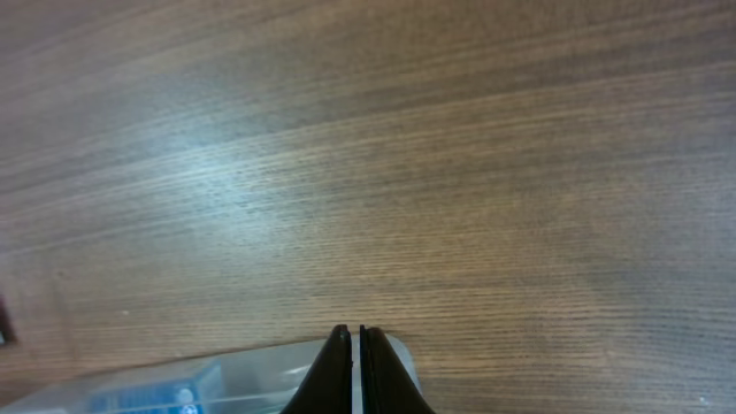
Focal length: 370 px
**Based on this photo, what's the distance between the surface at 651,67 and the surface at 327,100? Roughly is fine.**
Approximately 161 mm.

**Which object has the greater depth, the surface at 477,176 or the surface at 105,78?**
The surface at 105,78, I'd say.

**Could you check if the surface at 519,192 is closer to the camera than 300 mm?**
Yes

**depth check: the surface at 165,148 beyond the surface at 651,67?**
Yes

**What depth does the camera see the surface at 327,100 at? Roughly is fine.**
About 213 mm.

**Depth to the surface at 538,328, please. Roughly is fine.**
195 mm or so.

**Not the pixel distance, the real one: how far is the surface at 105,78 from the surface at 538,328? Roughly is fine.**
Close to 311 mm.

